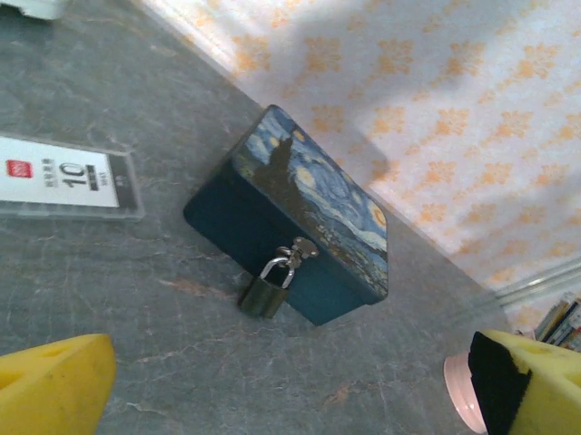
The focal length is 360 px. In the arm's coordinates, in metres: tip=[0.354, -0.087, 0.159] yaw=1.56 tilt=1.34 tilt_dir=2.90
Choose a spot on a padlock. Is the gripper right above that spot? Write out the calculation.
Padlock: at (264, 292)
Where the gripper would land: below the picture
Offset right in the picture ~ 0.085 m
Offset up in the picture ~ 0.115 m
Picture right, in the arm's axes = (cos(yaw), sin(yaw)) = (cos(1.56), sin(1.56)) = (0.011, 1.000)
Picture up, in the arm's axes = (-sin(yaw), cos(yaw)) = (-1.000, 0.011)
Move = offset right * picture right + offset up * picture up = 0.085 * (0.011, 1.000) + 0.115 * (-1.000, 0.011) = (-0.114, 0.086) m
Goal = tip + move = (0.354, -0.087) + (-0.114, 0.086) = (0.240, -0.001) m
Length of the move = sqrt((-0.114)**2 + 0.086**2) = 0.143 m
Lined up (within 0.02 m)? 0.143 >= 0.02, so no
